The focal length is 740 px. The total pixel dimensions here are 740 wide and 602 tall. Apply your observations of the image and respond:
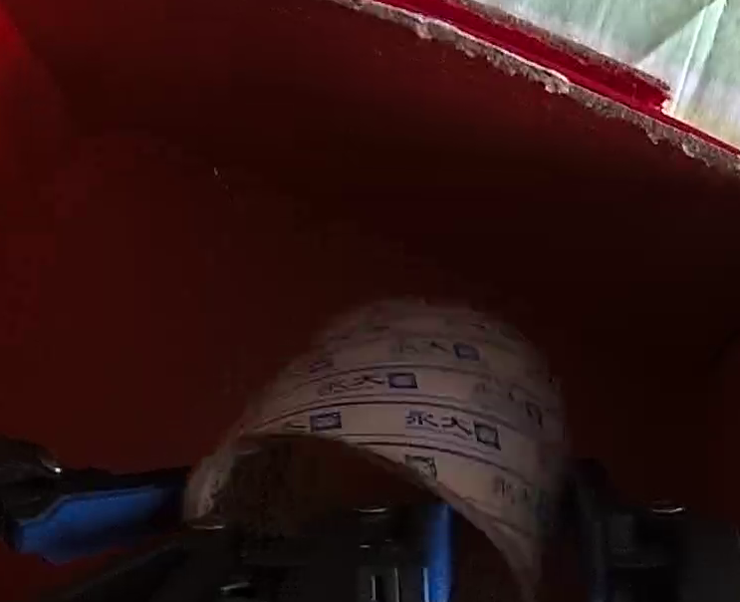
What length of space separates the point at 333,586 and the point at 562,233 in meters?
0.136

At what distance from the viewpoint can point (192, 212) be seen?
10.76 inches

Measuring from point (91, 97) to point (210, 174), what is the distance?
0.069 meters

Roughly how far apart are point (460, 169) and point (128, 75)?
0.130 meters

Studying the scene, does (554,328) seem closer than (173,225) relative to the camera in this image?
Yes

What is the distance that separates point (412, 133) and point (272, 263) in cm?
9.9

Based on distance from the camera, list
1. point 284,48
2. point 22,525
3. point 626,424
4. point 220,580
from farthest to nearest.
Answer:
point 626,424 → point 284,48 → point 22,525 → point 220,580

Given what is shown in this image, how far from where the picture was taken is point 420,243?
0.248 meters

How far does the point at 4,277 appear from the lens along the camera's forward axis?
27.5cm

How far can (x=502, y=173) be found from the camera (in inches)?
6.96

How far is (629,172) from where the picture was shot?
0.482ft

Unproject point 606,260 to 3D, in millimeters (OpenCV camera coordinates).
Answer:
(62, -11, 190)

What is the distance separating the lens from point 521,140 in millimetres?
158

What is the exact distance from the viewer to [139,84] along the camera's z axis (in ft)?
0.805

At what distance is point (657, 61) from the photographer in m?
0.280

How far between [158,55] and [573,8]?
0.177 metres

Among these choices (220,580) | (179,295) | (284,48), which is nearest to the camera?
(220,580)

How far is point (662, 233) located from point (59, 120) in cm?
24.9

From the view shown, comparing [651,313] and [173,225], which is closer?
[651,313]

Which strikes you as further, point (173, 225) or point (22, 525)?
point (173, 225)

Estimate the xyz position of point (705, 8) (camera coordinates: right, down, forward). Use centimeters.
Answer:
(14.5, -13.2, 28.8)

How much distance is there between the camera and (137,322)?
0.263 m

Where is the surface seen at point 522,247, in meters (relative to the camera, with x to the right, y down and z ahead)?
(0.043, -0.015, 0.208)
